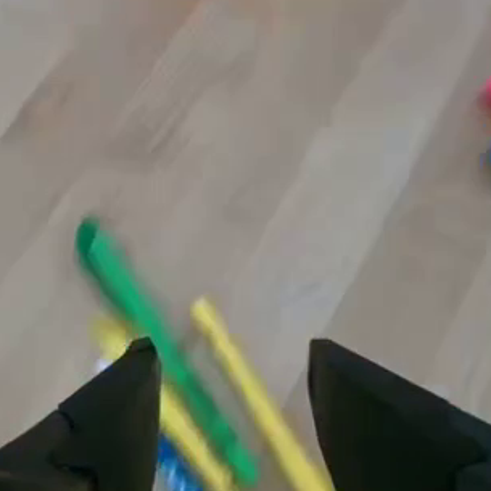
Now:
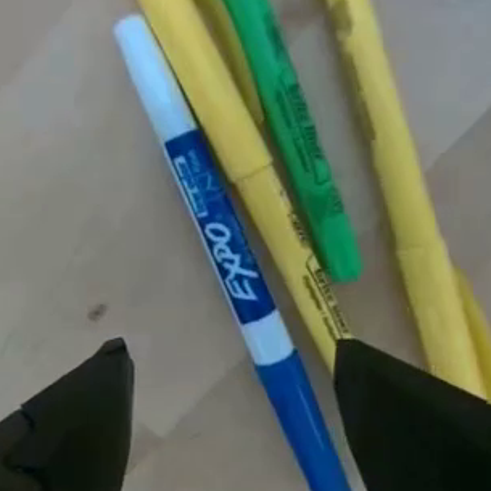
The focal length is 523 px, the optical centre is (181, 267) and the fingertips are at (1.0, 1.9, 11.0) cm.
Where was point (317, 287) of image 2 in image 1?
out of view
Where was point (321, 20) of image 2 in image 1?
[202, 342]
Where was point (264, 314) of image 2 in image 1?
out of view
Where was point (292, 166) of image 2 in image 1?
[203, 420]
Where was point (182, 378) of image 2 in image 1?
out of view
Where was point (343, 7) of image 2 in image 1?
[210, 332]
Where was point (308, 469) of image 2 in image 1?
out of view
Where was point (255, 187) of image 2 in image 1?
[186, 438]
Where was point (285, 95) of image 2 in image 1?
[190, 385]
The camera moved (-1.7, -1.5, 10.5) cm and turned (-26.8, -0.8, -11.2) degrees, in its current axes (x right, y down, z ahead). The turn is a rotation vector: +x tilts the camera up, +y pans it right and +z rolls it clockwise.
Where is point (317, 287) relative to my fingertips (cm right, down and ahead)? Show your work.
Same point in image 1: out of view, so can't triangulate
Depth by eye ~ 13.2 cm
Right of the camera = (x - centre x) * depth / focal length = (317 - 181) * 13.2 / 523 = 3.4 cm
Down from the camera = (y - centre y) * depth / focal length = (287 - 267) * 13.2 / 523 = 0.5 cm
Offset = (right, down, depth) - fingertips = (3.4, 0.5, 13.2) - (1.0, 1.9, 11.0) = (2.4, -1.4, 2.2) cm
Between the fingers? no
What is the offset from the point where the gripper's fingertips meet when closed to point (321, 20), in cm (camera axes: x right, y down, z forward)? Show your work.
Same point in image 1: (202, 342)
Lens distortion: small
Corrected for the turn = (202, 342) rotated by (26.8, 0.8, 11.2) degrees = (220, 96)
Parallax in x = 220 - 321 = -101 px
Pixels from centre = 220 - 181 = 39 px
Depth = (focal length * move right - pixels from centre * move ahead) / parallax = (523 * (-1.7) - 39 * 10.5) / (-101) = (-889.1 - 409.5) / (-101) = -1298.6 / (-101) = 12.9 cm
Right of the camera = (x - centre x) * depth / focal length = (321 - 181) * 12.9 / 523 = 3.5 cm
Down from the camera = (y - centre y) * depth / focal length = (20 - 267) * 12.9 / 523 = -6.1 cm
Offset = (right, down, depth) - fingertips = (3.5, -6.1, 12.9) - (1.0, 1.9, 11.0) = (2.5, -8.0, 1.9) cm
Between the fingers? no
